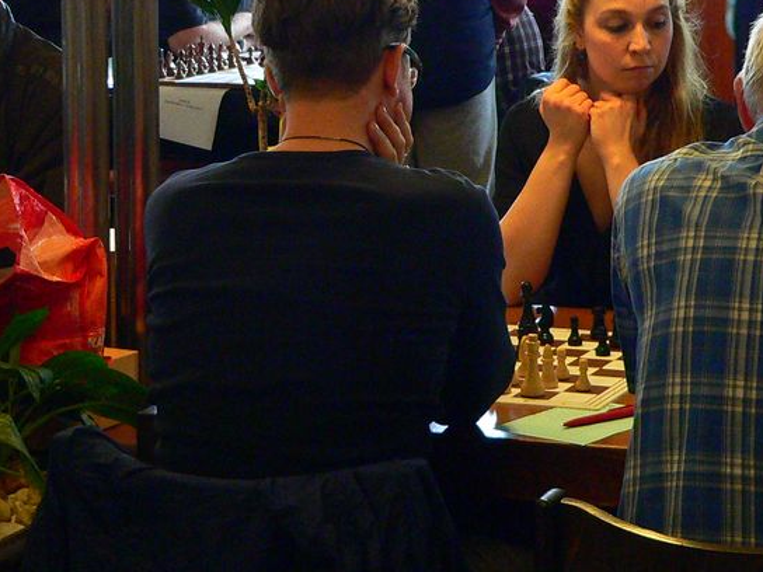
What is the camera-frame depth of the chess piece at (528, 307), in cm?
425.2
